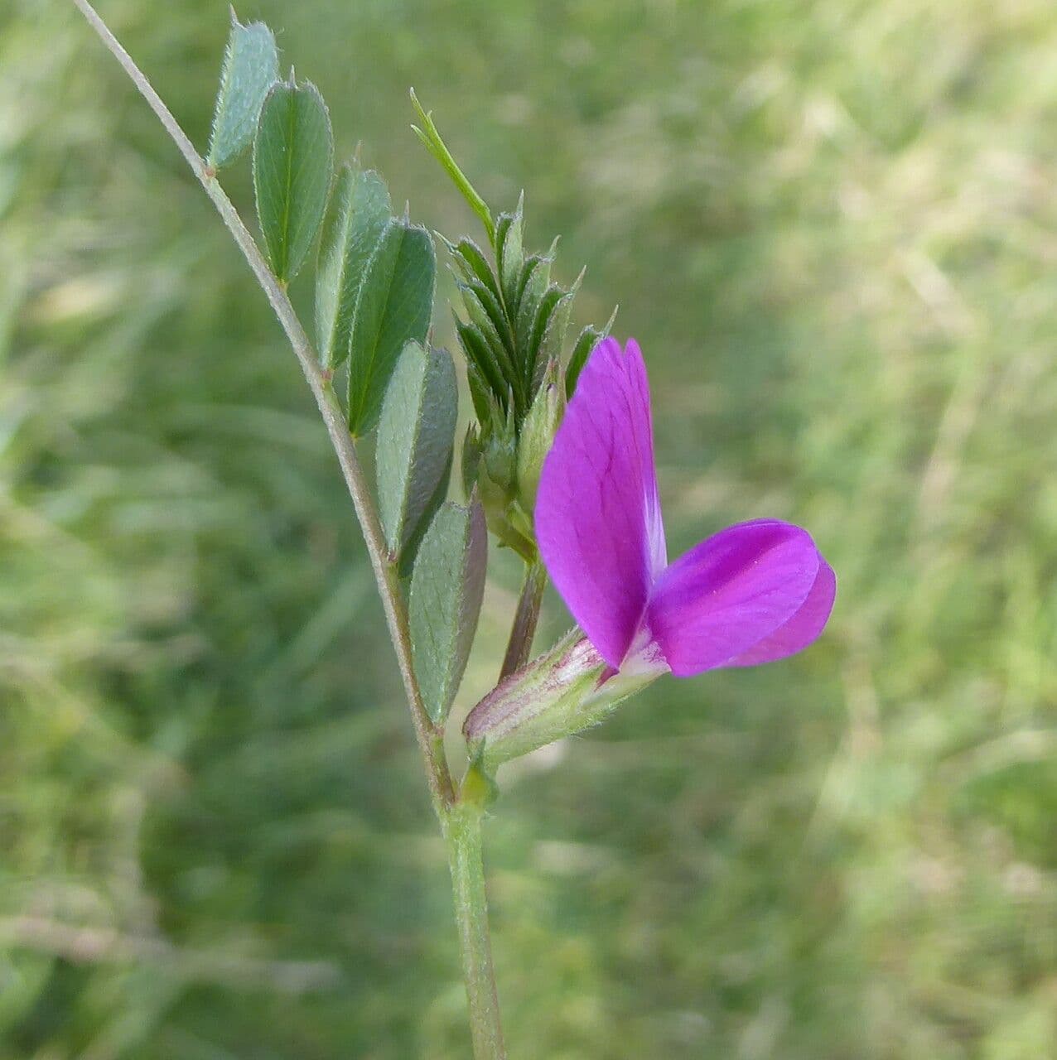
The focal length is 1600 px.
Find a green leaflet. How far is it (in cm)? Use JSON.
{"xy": [446, 602], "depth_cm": 8.9}
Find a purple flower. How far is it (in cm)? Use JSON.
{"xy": [631, 551], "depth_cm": 9.2}
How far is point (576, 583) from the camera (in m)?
0.084
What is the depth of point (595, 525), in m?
0.087
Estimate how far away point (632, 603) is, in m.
0.092
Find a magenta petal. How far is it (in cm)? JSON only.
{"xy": [602, 500], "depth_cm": 8.7}
